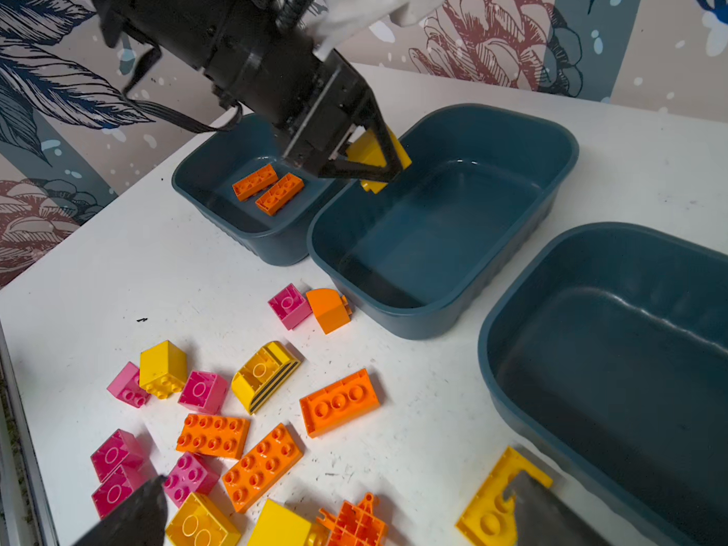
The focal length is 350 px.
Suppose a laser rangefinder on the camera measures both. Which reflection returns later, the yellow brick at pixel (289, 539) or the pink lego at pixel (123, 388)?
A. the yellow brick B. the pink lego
B. the pink lego
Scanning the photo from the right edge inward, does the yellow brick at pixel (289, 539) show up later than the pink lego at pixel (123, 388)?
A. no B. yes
A. no
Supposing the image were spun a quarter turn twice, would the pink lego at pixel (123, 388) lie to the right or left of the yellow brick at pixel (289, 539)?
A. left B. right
B. right
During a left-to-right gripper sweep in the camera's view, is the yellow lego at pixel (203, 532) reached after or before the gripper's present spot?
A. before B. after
A. before
